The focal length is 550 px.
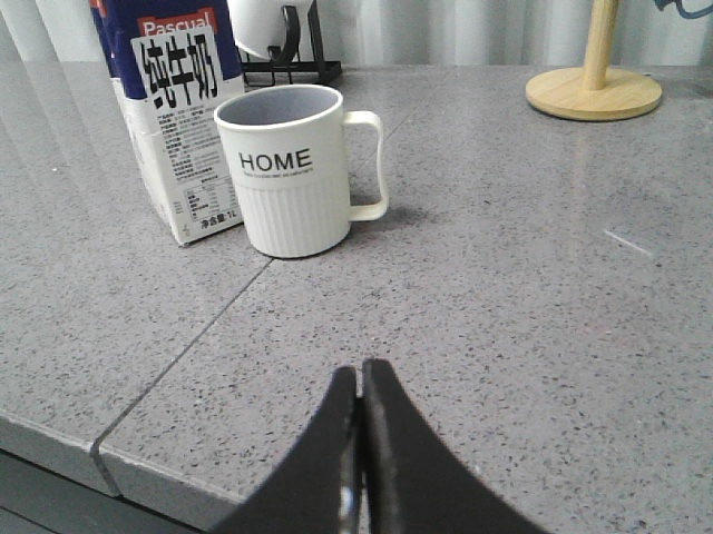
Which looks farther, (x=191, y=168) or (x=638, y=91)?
(x=638, y=91)

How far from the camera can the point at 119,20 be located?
0.323m

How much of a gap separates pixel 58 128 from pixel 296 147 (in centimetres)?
46.8

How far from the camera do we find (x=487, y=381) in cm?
27.1

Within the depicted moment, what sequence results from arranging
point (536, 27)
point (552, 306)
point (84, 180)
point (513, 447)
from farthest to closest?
point (536, 27) → point (84, 180) → point (552, 306) → point (513, 447)

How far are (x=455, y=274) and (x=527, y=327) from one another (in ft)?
0.203

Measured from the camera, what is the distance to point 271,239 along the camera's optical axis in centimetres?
37.1

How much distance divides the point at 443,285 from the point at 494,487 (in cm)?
13.5

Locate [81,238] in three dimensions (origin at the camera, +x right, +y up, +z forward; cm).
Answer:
(-21.2, 1.2, 43.2)

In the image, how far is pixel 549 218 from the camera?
15.25 inches

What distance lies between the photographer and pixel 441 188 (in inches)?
17.37

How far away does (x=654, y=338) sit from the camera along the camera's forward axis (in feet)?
0.930

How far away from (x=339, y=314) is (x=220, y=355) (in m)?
0.071

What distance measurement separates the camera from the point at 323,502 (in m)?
0.067

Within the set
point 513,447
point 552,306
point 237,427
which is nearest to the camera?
point 513,447

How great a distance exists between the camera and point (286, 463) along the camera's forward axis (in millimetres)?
78

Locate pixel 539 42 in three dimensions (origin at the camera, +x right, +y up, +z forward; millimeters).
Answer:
(238, 270, 706)

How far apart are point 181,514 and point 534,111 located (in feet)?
1.570

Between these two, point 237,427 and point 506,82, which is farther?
point 506,82

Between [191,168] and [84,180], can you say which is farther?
[84,180]

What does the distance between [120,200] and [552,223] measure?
355mm

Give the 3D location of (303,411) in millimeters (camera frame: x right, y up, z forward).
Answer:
(-24, -76, 266)

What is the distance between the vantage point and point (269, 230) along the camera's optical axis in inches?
14.44
